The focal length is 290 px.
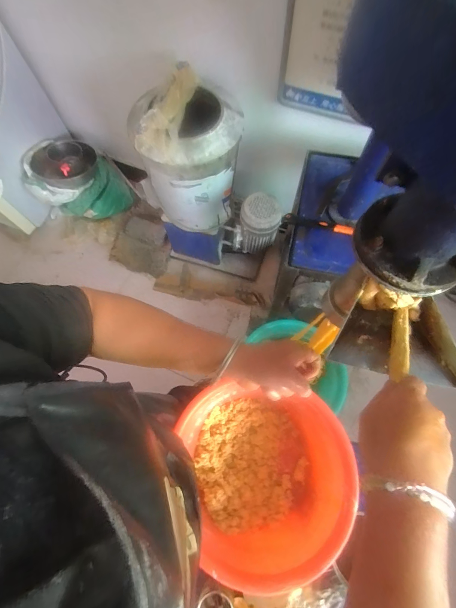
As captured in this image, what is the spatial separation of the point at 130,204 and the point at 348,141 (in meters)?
1.16

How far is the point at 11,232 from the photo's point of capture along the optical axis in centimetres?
181.9

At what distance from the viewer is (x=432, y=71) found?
0.734 feet

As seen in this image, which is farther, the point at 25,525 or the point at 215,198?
the point at 215,198

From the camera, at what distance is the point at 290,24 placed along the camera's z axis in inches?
30.95

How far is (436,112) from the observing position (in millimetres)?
249

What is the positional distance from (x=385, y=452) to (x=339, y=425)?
0.55 m

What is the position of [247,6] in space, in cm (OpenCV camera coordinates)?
(5.6, -85.8, 82.6)

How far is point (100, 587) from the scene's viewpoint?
163 mm

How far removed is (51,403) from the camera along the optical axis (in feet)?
0.69

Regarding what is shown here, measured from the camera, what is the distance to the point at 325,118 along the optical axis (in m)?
0.95

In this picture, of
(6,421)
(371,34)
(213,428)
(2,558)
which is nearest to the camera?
(2,558)

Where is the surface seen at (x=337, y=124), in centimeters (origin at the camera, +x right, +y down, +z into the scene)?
(36.3, -59.6, 95.0)

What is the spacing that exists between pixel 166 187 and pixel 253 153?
1.481 feet

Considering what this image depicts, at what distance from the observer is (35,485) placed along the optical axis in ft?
0.56

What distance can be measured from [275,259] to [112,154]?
1170mm

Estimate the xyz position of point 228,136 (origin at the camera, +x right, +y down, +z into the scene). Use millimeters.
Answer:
(3, -503, 861)

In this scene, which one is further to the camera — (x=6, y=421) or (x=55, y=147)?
(x=55, y=147)

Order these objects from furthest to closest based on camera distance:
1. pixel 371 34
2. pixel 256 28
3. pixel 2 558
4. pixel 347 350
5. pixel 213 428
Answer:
pixel 256 28
pixel 213 428
pixel 347 350
pixel 371 34
pixel 2 558

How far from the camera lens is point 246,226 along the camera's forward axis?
1269 millimetres

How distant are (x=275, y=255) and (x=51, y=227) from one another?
1428 mm

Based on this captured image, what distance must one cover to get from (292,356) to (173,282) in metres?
1.24

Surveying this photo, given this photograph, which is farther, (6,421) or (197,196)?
(197,196)
